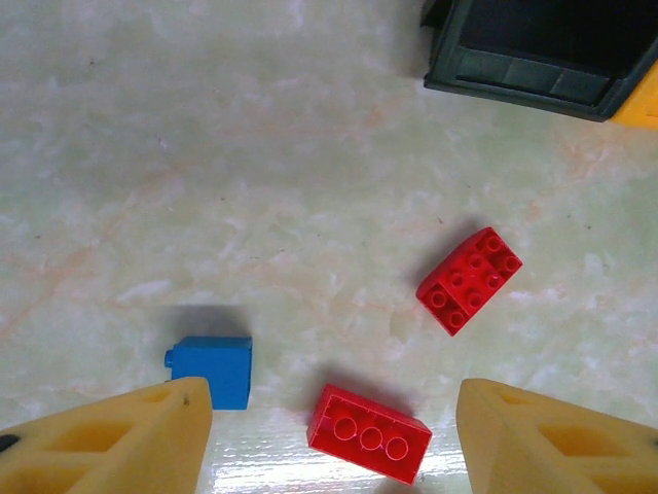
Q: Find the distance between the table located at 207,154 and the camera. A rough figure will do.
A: Looks like 0.24 metres.
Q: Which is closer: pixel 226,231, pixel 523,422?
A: Closer: pixel 523,422
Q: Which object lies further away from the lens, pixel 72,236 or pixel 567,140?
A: Pixel 567,140 is the farther one.
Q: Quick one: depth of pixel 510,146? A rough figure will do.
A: 0.27 metres.
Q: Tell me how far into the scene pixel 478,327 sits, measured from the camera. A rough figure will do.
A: Close to 0.26 metres.
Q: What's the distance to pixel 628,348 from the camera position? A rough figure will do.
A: Somewhere near 0.27 metres.
